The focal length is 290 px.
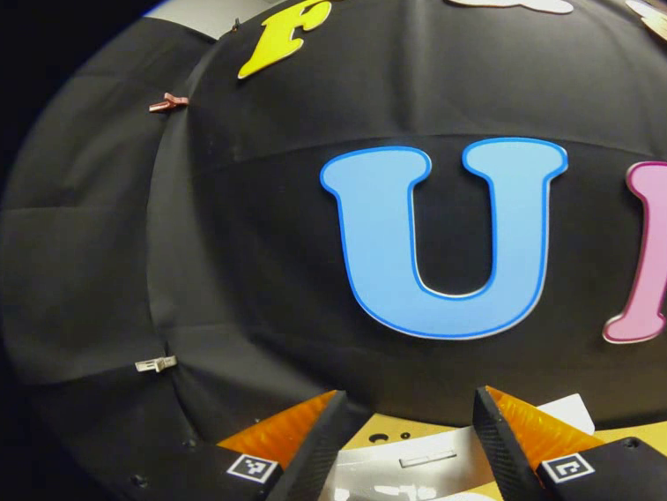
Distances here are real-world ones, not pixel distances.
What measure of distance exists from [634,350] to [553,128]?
1.341 feet

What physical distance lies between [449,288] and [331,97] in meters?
0.386

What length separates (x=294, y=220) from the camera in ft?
1.571

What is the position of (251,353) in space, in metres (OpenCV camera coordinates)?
(-0.215, 0.273, 0.635)

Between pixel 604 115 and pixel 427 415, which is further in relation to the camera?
pixel 427 415

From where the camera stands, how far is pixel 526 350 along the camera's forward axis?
1.057 ft

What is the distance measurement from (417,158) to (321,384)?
0.581 meters

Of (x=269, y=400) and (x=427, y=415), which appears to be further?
(x=269, y=400)

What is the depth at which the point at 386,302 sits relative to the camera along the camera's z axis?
412mm

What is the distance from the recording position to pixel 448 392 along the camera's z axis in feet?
1.412

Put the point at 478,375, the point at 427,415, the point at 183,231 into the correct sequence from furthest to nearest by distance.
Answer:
the point at 183,231
the point at 427,415
the point at 478,375

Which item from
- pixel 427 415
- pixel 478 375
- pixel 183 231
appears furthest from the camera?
pixel 183 231

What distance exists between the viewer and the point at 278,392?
2.071 feet

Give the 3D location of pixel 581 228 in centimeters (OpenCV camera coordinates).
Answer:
(29.6, -4.1, 24.5)

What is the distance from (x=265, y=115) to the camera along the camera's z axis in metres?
0.476

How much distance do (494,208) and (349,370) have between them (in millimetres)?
447

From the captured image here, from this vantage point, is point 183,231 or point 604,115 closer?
point 604,115

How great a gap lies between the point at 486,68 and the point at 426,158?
0.596 ft

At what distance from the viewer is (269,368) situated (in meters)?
0.634

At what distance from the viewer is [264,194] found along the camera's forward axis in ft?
1.655

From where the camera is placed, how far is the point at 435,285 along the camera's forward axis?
0.371 metres

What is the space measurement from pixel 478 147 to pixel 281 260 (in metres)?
0.387

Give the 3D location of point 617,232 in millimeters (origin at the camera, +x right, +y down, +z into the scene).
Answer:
(342, -38, 215)
